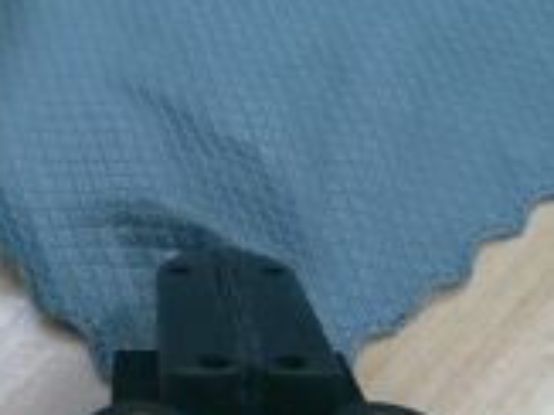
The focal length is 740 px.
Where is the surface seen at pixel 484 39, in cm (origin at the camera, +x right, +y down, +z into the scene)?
(3.8, -3.1, 15.2)

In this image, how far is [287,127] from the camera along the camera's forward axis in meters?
0.129

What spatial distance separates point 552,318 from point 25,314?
8.3 centimetres

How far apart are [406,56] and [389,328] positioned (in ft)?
0.182

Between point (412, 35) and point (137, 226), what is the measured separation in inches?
2.90

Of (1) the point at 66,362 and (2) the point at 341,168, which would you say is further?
(2) the point at 341,168

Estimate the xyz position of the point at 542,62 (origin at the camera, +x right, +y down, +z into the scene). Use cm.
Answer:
(4.8, -2.6, 15.1)

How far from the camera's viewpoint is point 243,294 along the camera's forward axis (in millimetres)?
90

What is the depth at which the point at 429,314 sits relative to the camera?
0.397 feet

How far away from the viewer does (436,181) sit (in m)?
0.134

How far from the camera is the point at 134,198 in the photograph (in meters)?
0.105

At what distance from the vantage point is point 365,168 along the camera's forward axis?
5.24 inches

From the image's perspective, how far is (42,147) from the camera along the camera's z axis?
0.115 m

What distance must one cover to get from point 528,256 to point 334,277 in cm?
3.5

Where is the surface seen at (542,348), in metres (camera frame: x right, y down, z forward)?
(0.040, 0.022, 0.121)

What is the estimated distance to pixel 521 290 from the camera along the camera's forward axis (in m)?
0.126

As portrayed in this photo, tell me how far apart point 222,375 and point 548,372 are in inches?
2.55

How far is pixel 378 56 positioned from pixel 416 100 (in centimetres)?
1.2

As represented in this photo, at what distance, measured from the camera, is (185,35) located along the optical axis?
0.132m

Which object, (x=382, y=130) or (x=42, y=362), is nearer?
(x=42, y=362)

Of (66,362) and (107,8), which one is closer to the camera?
(66,362)
